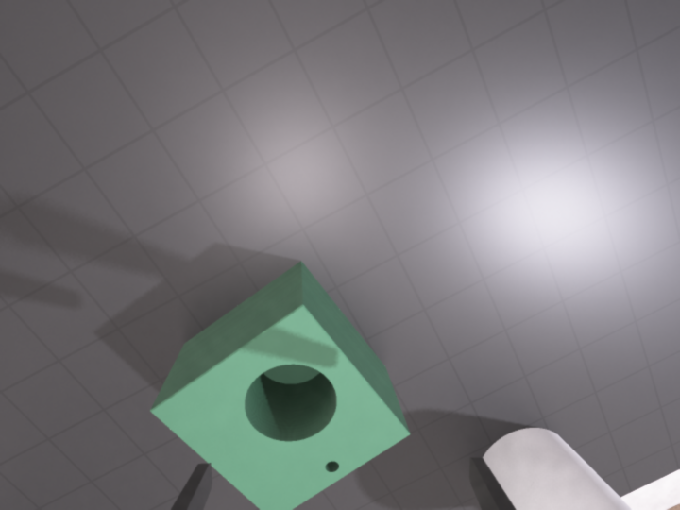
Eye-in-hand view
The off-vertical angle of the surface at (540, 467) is 4 deg.
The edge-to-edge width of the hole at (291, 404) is 39 millimeters.
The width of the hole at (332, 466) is 6 millimeters.
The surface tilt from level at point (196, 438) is 0 deg.
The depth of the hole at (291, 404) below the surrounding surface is 41 millimeters.
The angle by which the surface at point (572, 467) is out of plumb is 5 deg.
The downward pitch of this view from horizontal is 71 deg.
